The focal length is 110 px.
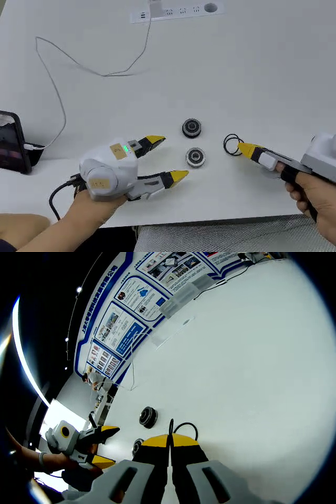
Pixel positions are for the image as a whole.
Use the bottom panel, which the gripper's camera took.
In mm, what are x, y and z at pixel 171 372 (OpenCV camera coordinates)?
(3, -24, 277)

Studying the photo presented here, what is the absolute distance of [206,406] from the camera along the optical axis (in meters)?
0.141

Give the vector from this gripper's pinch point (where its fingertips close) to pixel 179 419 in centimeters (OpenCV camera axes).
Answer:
(1.1, -0.4, 4.0)

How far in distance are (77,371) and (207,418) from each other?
483.3 cm

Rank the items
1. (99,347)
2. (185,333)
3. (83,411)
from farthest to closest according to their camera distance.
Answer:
(83,411) > (99,347) > (185,333)

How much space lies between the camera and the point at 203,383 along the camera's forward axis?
0.562 feet

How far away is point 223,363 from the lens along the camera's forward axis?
16.0 centimetres

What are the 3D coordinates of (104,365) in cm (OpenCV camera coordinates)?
(-201.2, -49.8, 294.9)

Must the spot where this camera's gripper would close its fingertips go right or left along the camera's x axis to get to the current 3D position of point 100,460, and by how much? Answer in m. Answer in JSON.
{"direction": "left", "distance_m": 0.132}

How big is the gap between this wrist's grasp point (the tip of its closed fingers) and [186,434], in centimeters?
2.5

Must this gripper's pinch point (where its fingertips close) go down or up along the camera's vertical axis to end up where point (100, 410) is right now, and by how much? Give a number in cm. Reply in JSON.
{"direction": "down", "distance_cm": 45.8}

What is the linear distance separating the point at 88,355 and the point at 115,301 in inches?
76.89

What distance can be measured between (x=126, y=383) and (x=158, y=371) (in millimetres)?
390

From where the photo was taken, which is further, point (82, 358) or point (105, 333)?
point (82, 358)

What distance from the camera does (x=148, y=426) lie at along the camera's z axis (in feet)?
0.679

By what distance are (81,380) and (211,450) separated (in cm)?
493.1

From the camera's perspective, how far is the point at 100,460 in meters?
0.135

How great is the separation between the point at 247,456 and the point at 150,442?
0.091m

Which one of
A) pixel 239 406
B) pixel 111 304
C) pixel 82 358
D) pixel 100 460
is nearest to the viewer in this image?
pixel 239 406

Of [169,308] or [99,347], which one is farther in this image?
[99,347]

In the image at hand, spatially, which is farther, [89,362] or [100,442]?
[89,362]

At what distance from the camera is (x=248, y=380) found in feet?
0.360

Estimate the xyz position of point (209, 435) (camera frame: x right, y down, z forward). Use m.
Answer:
(0.046, 0.063, 0.113)

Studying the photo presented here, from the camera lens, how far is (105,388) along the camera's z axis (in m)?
2.092

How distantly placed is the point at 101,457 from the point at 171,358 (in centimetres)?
30.7

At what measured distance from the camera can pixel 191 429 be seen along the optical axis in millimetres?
138

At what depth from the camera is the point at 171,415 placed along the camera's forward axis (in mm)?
185
